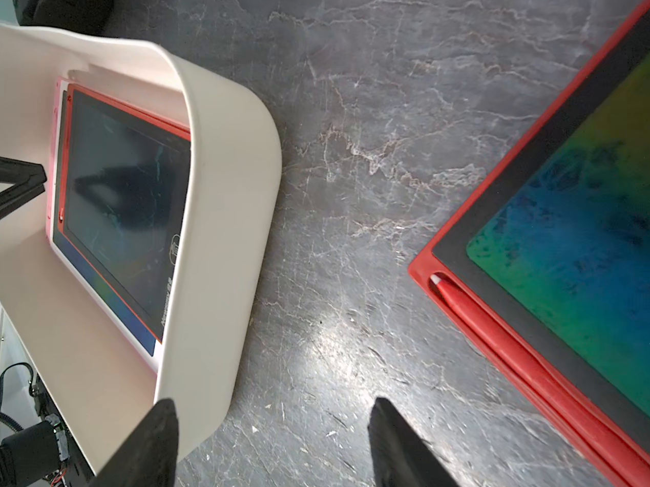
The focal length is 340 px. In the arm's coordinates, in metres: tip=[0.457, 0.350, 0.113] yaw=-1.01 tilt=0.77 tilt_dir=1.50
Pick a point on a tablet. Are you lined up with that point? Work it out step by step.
Tablet: at (608, 245)
Where the gripper would land if lowered vertically: (398, 334)
Gap right in the picture: about 0.074 m
Gap up in the picture: about 0.046 m
Picture right, in the arm's axes = (cos(yaw), sin(yaw)) = (cos(-1.01), sin(-1.01)) = (0.532, -0.847)
Picture up, in the arm's axes = (-sin(yaw), cos(yaw)) = (0.847, 0.532)
Move = gap right * picture right + gap up * picture up = 0.074 * (0.532, -0.847) + 0.046 * (0.847, 0.532) = (0.078, -0.038) m
New position = tip + move = (0.457, 0.350) + (0.078, -0.038) = (0.535, 0.312) m
Distance to move = sqrt(0.078^2 + (-0.038)^2) = 0.087 m
Lined up (within 0.02 m)? 0.087 >= 0.02, so no
